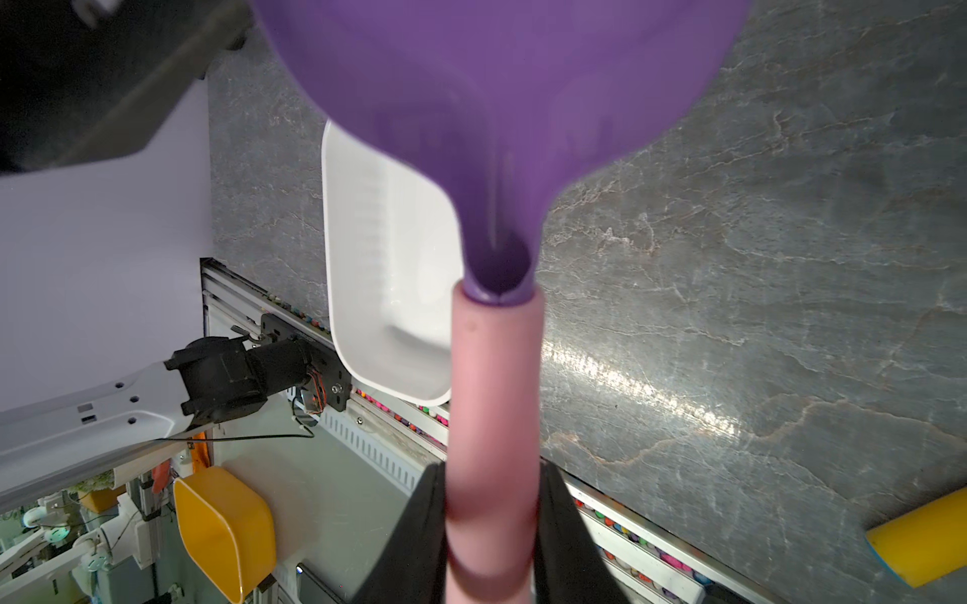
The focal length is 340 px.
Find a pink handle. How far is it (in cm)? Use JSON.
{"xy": [491, 523], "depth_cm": 6.3}
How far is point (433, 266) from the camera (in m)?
0.337
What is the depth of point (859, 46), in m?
0.182
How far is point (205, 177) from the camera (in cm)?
56.6
